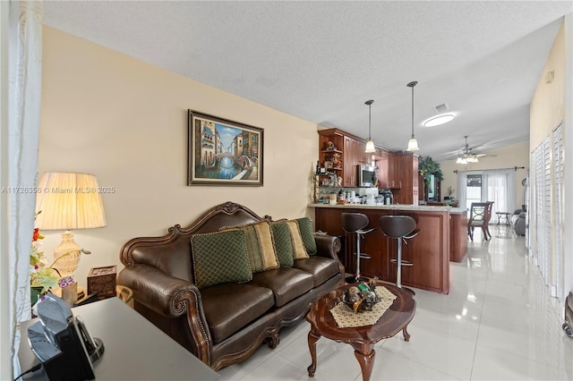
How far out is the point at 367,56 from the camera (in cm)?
261

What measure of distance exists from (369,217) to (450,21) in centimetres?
243

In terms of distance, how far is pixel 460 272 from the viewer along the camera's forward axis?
13.2ft

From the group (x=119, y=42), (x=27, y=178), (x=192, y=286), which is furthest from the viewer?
(x=119, y=42)

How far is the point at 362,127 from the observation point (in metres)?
4.92

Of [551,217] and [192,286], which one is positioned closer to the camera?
[192,286]

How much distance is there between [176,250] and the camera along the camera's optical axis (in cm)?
231

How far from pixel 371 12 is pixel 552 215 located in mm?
2959

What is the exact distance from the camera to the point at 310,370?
5.93ft

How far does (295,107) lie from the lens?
368cm

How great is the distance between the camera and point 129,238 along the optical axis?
2.23 m

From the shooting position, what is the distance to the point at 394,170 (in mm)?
7121

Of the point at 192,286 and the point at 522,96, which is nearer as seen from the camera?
the point at 192,286

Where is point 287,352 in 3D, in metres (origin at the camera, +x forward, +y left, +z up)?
(2.09, -0.01, -1.29)

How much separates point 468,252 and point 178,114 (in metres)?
5.77

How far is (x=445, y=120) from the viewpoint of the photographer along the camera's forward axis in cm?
511

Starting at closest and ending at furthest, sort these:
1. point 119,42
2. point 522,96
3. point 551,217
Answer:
point 119,42 → point 551,217 → point 522,96

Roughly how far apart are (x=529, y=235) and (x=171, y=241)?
6411 mm

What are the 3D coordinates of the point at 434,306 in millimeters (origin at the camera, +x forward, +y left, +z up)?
(2877, -1615, -1264)

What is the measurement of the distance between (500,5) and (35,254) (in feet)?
11.0

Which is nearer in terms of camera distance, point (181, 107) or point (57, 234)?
point (57, 234)

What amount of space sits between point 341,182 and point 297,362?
3115 mm

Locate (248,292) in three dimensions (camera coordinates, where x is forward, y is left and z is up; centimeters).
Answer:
(207, 30, -80)
